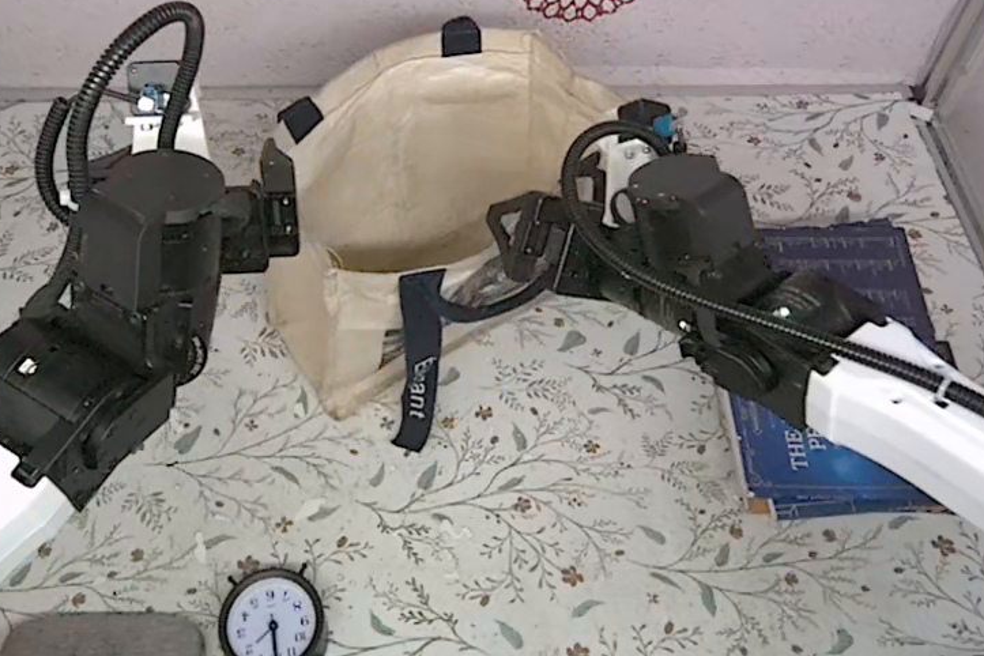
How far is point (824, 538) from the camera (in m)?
0.896
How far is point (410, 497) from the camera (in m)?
0.914
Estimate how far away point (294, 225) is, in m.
0.656
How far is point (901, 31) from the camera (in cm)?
121.9
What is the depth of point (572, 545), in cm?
88.9
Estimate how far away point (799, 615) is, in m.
0.850
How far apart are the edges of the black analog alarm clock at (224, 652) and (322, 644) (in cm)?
7.7
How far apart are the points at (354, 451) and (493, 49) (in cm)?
40.1
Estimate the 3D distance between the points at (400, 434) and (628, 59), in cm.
58.3
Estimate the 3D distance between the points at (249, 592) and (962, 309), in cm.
76.7
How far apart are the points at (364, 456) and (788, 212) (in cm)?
54.8
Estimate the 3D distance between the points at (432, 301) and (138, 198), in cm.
34.9
